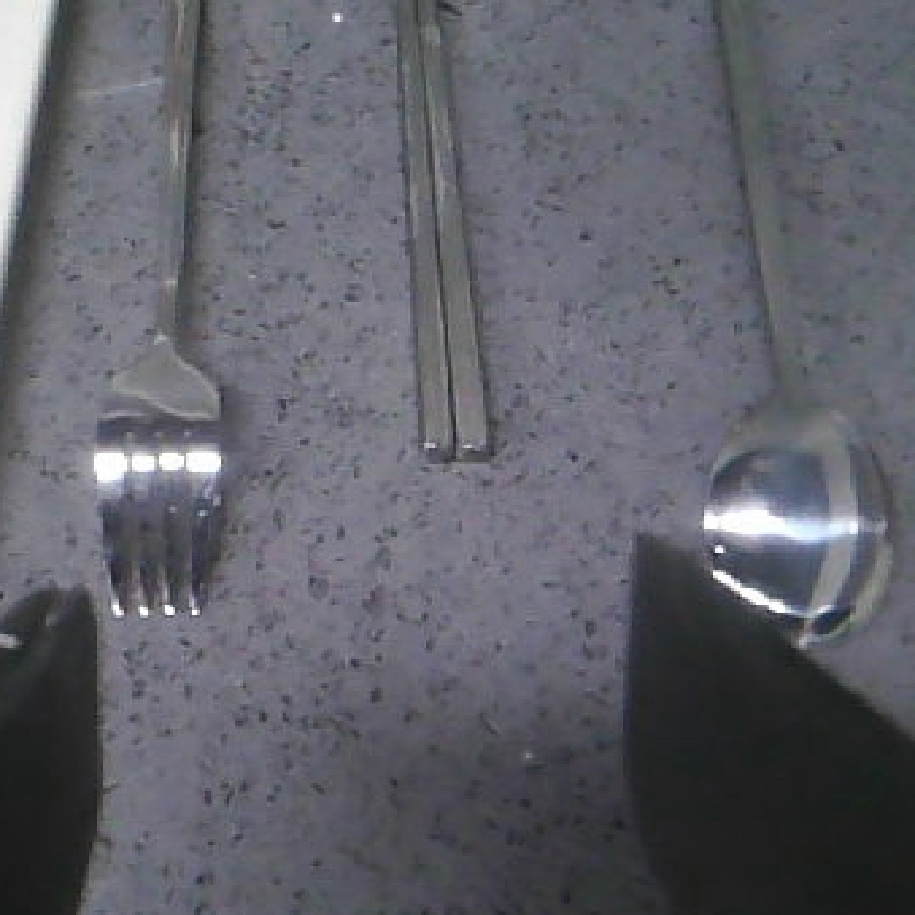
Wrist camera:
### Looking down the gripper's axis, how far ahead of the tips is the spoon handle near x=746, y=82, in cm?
22.2 cm

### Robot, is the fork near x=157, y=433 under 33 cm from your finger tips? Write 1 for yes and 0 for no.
1

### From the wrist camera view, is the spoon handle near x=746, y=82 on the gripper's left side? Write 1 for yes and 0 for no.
0

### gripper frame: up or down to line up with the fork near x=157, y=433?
down

